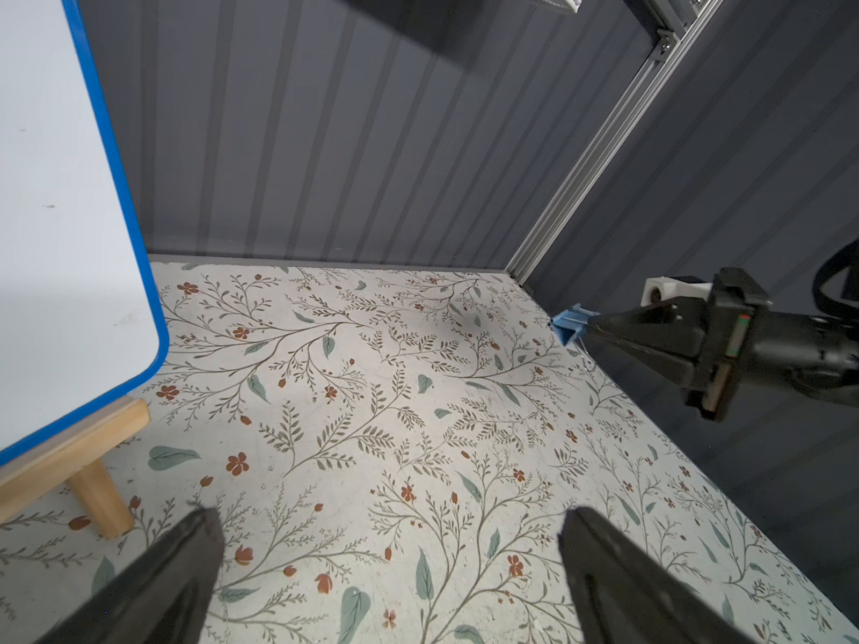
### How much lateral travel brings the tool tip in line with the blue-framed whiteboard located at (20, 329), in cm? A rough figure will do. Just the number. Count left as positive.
+15

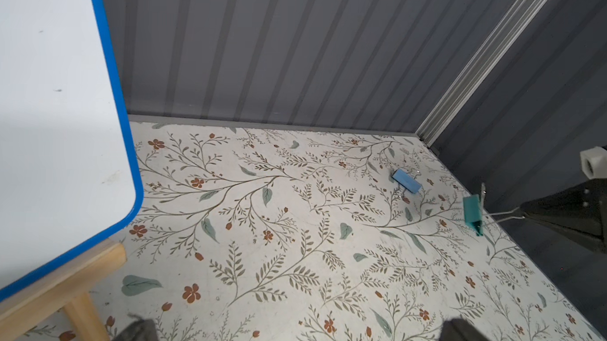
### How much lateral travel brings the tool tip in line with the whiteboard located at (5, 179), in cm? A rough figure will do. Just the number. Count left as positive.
+14

